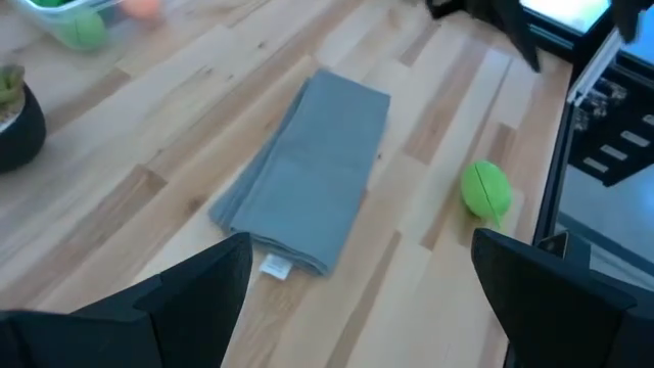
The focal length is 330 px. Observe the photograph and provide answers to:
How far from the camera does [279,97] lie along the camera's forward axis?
419 millimetres

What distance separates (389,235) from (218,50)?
0.331 m

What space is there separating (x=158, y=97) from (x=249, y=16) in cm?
19.8

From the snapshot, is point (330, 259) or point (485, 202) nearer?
point (330, 259)

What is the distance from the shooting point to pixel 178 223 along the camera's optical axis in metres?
0.316

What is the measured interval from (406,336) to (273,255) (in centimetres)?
14.2

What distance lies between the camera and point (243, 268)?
99mm

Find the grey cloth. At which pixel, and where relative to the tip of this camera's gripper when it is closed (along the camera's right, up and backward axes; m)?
[307,204], offset (-0.033, 0.002, -0.219)

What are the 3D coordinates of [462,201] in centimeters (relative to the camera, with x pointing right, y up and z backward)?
(15.4, -1.7, -38.4)

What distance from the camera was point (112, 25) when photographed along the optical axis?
41.3 centimetres

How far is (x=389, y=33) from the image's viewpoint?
0.528 meters

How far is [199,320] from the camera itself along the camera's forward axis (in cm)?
7.4

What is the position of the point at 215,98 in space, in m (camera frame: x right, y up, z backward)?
(-0.140, 0.108, -0.401)

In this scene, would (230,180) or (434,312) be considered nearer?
(434,312)

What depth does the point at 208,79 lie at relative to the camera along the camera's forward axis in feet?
1.361

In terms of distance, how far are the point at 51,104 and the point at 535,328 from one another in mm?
468

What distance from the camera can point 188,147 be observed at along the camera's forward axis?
360mm

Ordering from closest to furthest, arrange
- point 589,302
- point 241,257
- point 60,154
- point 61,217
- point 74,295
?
point 589,302
point 241,257
point 74,295
point 61,217
point 60,154
